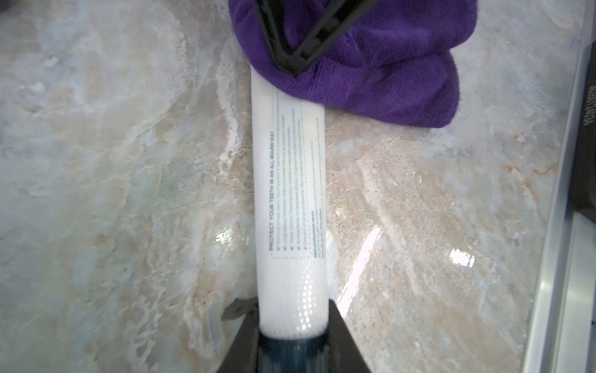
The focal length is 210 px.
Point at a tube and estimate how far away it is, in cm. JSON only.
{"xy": [290, 194], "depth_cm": 9.1}
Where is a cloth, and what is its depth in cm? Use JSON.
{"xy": [371, 65], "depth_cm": 12.4}
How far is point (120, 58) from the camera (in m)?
0.12
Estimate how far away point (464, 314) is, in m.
0.12
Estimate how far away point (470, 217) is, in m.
0.14
